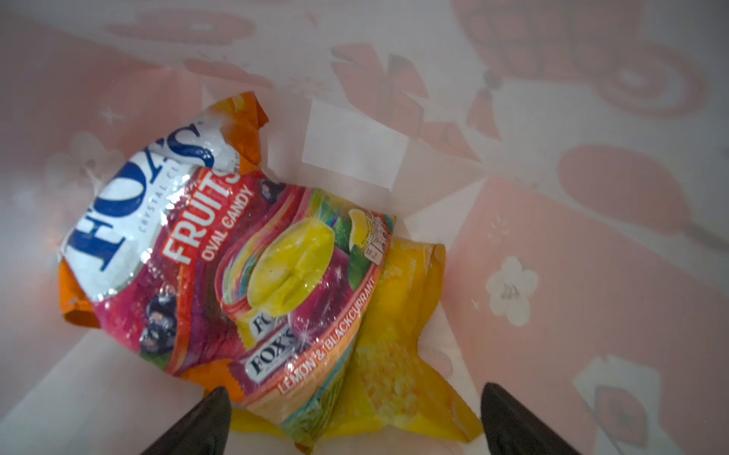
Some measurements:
Prompt: How far away from the viewer does pixel (261, 318) sit? [centimetres] Just the number.
Response: 12.4

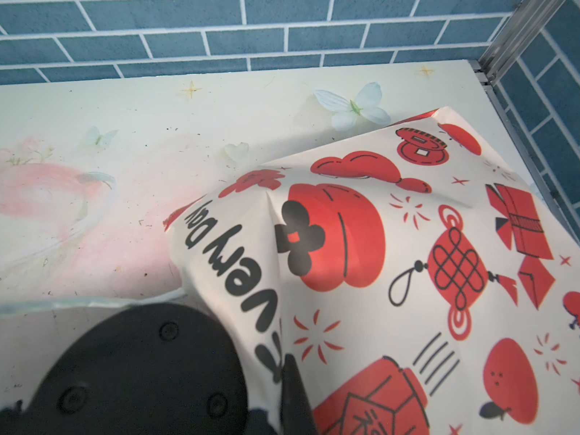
Prompt: How far away from the viewer does pixel (390, 335) sit? [centimetres] Just the number.
Response: 11.8

